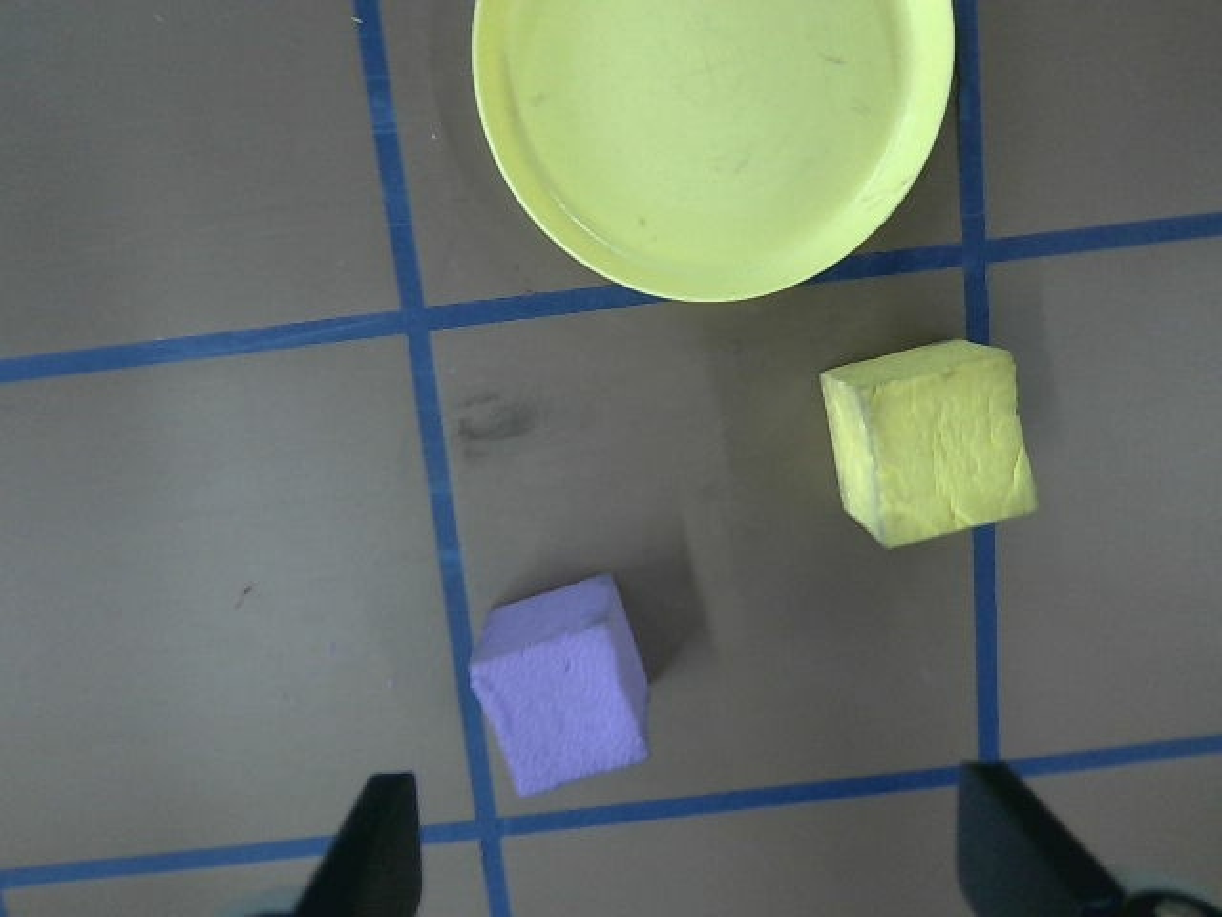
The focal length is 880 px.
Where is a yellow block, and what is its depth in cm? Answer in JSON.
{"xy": [928, 440], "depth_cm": 32.3}
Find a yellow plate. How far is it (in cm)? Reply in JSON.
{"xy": [715, 113], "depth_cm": 35.5}
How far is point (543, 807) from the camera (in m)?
0.416
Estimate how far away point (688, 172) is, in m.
0.358
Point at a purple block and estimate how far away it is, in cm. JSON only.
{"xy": [558, 684], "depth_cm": 33.7}
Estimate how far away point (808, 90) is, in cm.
35.3
